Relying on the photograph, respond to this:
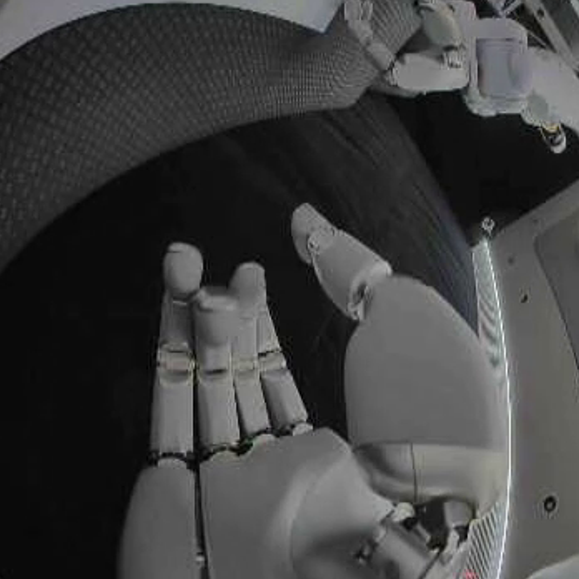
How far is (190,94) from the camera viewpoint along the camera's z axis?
0.198 m

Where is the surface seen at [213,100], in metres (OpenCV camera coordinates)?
(-0.096, -0.184, 0.234)

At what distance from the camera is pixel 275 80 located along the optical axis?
0.954 feet

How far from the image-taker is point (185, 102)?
20.2 cm

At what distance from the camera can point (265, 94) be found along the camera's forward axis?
30.3 centimetres

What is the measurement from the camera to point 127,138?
0.571ft

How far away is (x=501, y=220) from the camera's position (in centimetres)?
201.1

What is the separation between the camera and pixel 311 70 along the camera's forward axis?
333mm

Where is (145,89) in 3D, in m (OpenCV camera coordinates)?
(-0.132, -0.143, 0.151)

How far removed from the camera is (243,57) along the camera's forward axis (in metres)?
0.209

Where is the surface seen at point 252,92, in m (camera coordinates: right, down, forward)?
(-0.058, -0.225, 0.277)

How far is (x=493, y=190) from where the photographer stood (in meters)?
1.925
